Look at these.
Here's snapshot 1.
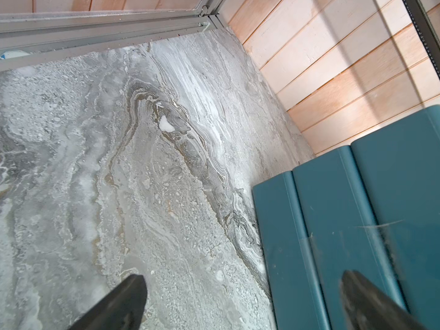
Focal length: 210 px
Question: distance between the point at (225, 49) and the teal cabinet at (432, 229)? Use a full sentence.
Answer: The distance from the point at (225, 49) to the teal cabinet at (432, 229) is 40.0 cm.

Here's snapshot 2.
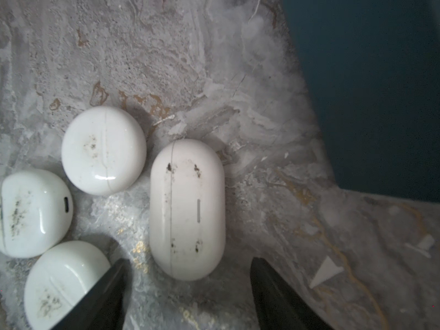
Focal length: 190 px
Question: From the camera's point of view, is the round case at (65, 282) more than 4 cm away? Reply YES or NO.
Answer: YES

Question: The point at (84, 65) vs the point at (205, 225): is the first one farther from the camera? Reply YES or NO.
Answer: YES

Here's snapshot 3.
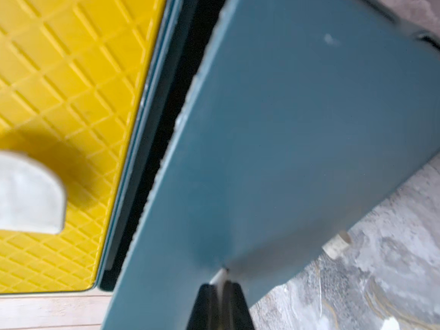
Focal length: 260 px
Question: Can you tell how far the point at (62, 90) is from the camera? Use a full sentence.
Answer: In camera coordinates, the point at (62, 90) has a depth of 7.5 cm.

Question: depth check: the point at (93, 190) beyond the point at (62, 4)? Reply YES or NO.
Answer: YES

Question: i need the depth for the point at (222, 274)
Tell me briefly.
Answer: The point at (222, 274) is at a depth of 9.9 cm.

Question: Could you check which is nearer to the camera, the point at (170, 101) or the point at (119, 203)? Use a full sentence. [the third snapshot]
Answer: Looking at the point at (170, 101) and the point at (119, 203), what sits nearer the lens is the point at (170, 101).

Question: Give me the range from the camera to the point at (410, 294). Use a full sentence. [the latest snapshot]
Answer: The camera's distance to the point at (410, 294) comes out to 14.3 cm.

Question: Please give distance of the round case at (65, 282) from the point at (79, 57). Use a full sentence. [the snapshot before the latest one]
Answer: From the round case at (65, 282) to the point at (79, 57) it is 13.6 cm.

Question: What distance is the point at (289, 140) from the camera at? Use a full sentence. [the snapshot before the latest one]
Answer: The point at (289, 140) lies at roughly 11.5 cm from the camera.

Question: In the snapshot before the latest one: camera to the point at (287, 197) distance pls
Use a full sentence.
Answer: The photo places the point at (287, 197) at a depth of 11.2 cm.

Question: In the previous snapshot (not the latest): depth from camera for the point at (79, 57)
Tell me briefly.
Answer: The depth of the point at (79, 57) is 11.8 cm.

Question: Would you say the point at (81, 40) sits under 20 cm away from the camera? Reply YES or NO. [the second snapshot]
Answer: YES

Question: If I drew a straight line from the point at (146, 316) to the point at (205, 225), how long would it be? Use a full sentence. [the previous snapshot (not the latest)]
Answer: The point at (146, 316) and the point at (205, 225) sit about 7.1 cm from each other.

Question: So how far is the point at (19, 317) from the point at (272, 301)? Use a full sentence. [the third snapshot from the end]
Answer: The straight-line distance between the point at (19, 317) and the point at (272, 301) is 24.1 cm.

